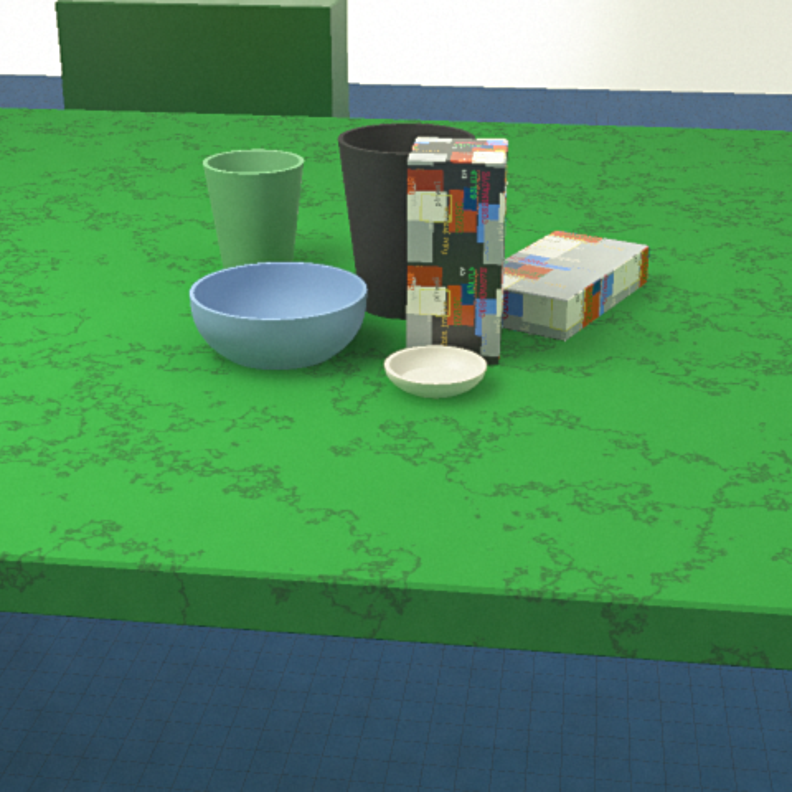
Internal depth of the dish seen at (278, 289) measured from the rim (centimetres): 3.2 cm
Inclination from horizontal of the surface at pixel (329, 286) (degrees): 81°
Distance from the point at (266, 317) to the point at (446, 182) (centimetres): 16.2 cm
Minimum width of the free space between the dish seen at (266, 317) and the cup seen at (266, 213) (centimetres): 7.4 cm
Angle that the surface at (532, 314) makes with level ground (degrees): 90°
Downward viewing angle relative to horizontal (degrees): 23°
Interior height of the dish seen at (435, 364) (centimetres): 1.0 cm
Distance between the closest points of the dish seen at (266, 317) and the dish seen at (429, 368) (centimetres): 3.1 cm
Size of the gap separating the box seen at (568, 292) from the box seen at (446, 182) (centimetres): 0.7 cm
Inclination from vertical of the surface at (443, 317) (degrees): 0°
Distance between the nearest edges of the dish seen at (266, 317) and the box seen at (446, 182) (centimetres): 2.6 cm
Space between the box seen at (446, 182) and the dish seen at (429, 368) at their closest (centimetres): 0.5 cm
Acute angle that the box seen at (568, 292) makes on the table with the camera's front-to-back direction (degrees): 32°
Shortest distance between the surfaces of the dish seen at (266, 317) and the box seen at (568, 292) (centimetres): 7.1 cm
